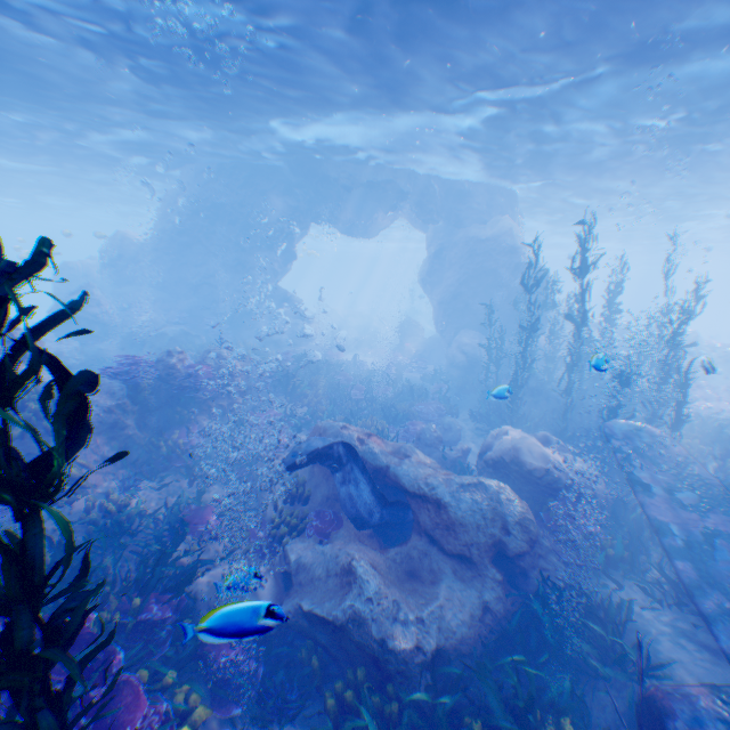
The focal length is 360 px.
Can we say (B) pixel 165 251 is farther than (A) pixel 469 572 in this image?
Yes

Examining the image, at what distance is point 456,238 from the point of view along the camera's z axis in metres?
24.0

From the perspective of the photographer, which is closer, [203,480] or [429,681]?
[429,681]

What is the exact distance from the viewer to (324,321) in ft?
134

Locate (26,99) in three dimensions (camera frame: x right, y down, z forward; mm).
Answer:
(-14441, -11324, 15586)

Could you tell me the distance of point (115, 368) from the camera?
1031cm

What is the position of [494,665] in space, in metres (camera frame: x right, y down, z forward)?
(2.19, 5.09, 6.18)

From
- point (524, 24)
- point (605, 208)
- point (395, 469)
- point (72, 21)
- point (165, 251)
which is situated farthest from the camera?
point (605, 208)

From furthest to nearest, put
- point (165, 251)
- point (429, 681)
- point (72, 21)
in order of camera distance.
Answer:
1. point (165, 251)
2. point (72, 21)
3. point (429, 681)

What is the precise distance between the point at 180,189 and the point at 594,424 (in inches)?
1045

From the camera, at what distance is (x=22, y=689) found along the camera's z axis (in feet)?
7.67

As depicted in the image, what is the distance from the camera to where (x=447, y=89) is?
12.9 m

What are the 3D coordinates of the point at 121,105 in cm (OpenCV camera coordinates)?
(-1041, -1110, 1561)

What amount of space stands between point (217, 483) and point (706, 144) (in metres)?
24.1

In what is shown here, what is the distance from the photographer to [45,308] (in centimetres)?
5234

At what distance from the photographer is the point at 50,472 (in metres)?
2.40

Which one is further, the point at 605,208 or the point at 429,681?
the point at 605,208

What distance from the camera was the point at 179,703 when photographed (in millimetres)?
5094

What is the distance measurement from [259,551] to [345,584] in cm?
283

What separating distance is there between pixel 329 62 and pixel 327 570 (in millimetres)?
14472

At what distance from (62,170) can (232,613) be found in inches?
1407

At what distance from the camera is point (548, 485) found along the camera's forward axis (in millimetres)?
9328

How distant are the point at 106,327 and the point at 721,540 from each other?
26563 millimetres
